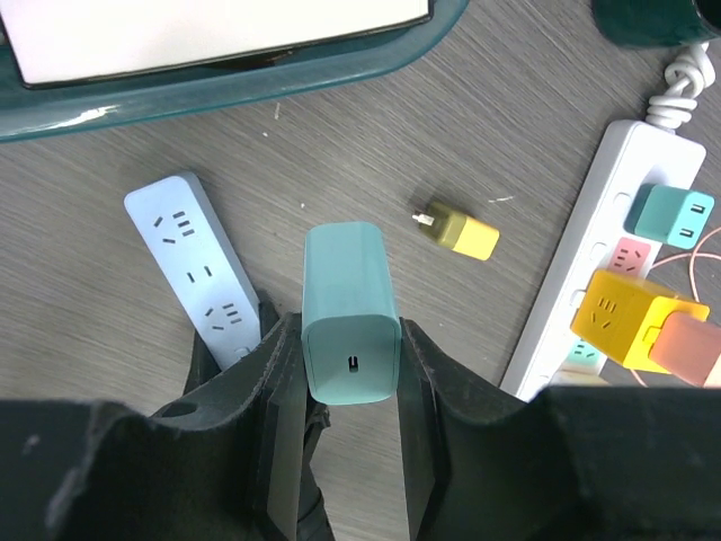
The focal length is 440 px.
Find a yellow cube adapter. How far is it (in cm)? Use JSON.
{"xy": [452, 228], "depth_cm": 31.1}
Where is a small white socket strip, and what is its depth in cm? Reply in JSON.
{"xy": [174, 216], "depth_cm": 28.1}
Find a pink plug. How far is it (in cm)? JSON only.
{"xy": [687, 348], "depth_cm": 29.9}
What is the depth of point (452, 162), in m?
0.338
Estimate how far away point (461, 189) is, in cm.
34.7
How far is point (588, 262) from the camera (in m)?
0.360
